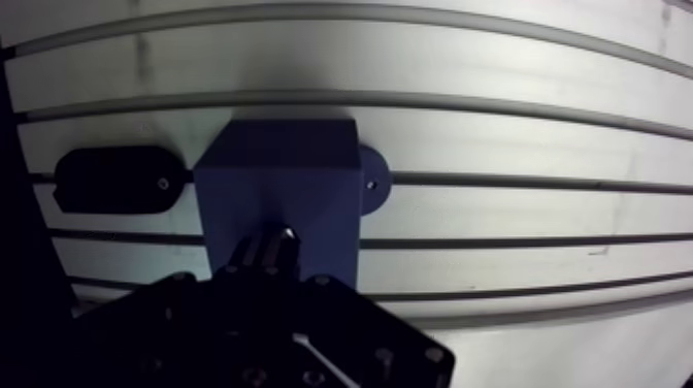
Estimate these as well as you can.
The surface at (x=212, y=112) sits 22 cm from the camera.
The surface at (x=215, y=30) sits 20 cm from the camera.
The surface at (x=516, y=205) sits 26 cm from the camera.
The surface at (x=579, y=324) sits 31 cm from the camera.
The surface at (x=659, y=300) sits 31 cm from the camera.
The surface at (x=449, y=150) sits 24 cm from the camera.
